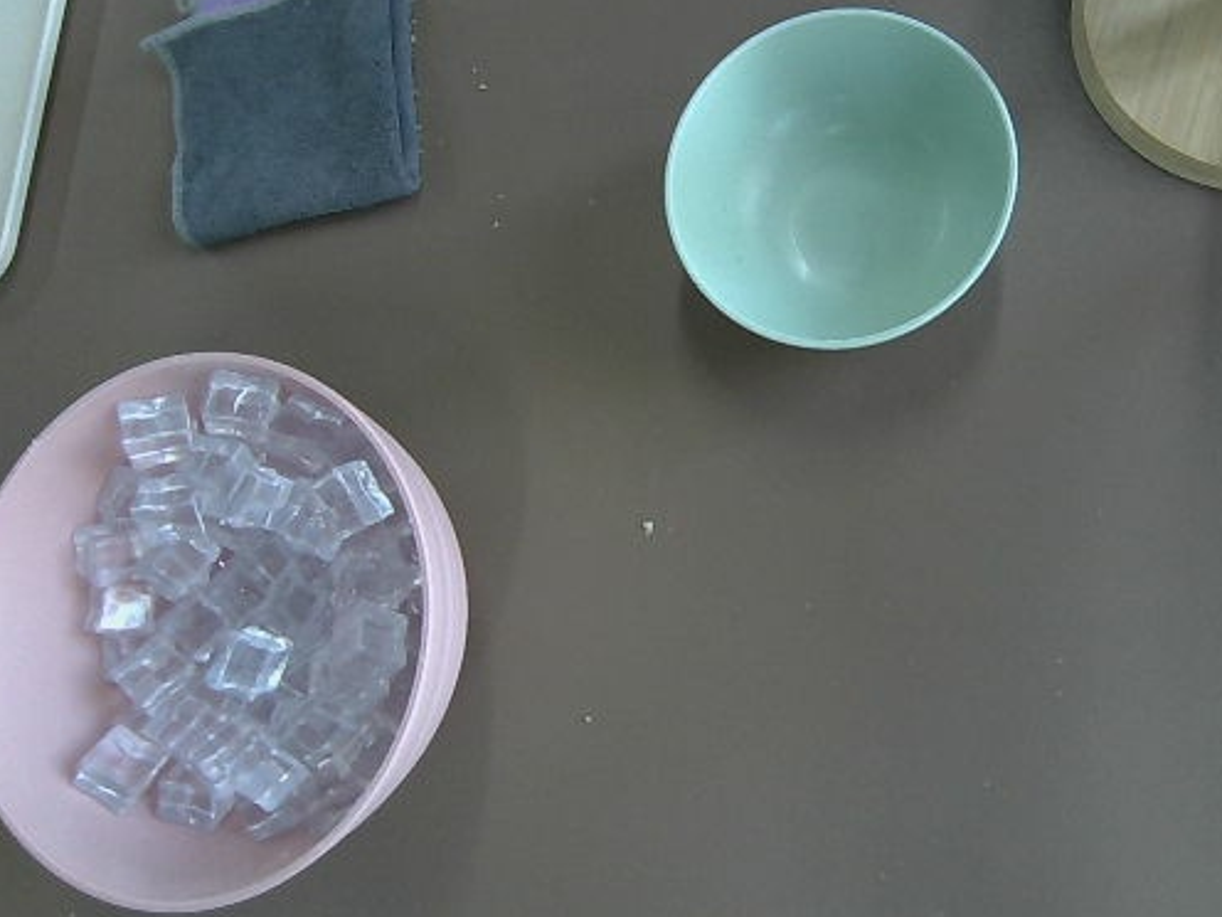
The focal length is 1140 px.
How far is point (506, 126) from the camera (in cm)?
53.0
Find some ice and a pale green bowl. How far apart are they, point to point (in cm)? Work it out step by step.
Ice: pixel (121, 760), depth ≈ 44.9 cm
Pale green bowl: pixel (846, 154), depth ≈ 47.7 cm
Offset in the image plane ≈ 37.8 cm
Depth offset = 47.7 - 44.9 = 2.8 cm
Distance = sqrt(offset in the image plane^2 + depth offset^2) = sqrt(37.8^2 + 2.8^2) = 37.9 cm
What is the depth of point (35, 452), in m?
0.44
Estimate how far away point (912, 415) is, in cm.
46.7
